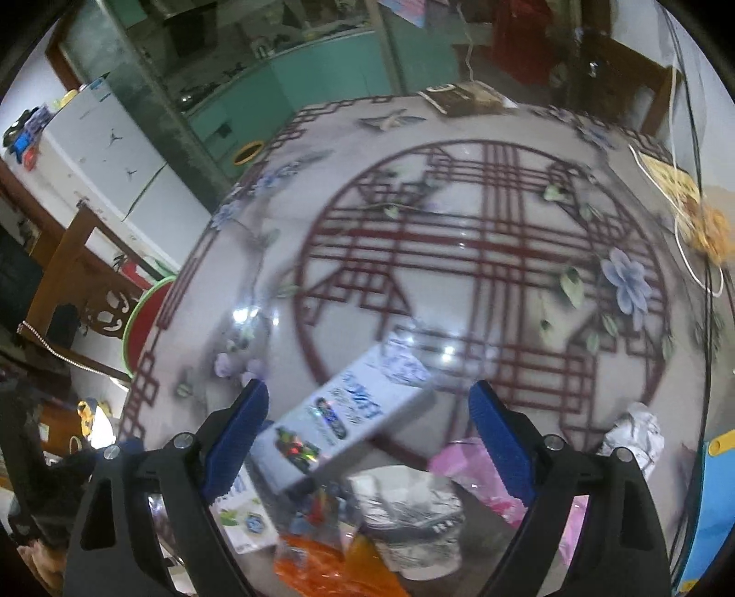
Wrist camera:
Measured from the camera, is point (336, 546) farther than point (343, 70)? No.
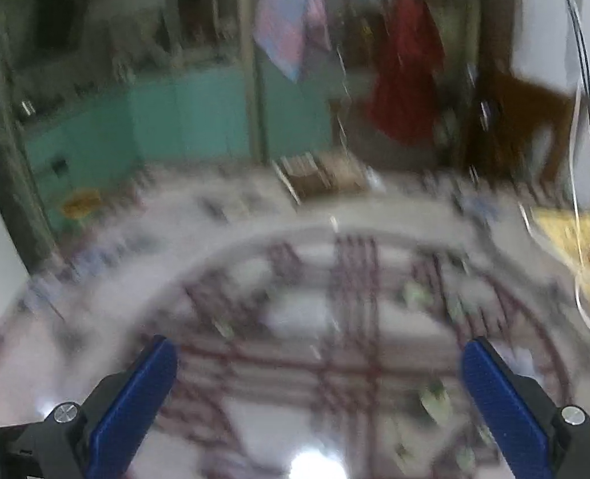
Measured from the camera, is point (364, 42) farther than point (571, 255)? Yes.
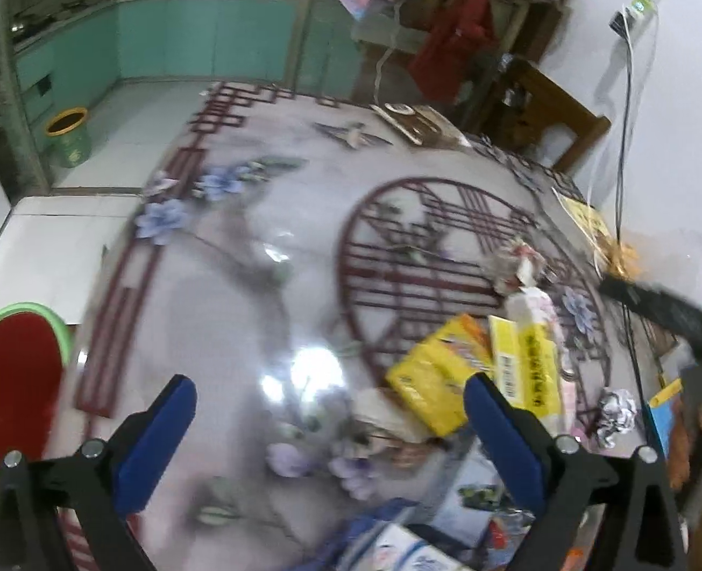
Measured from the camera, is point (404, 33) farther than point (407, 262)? Yes.
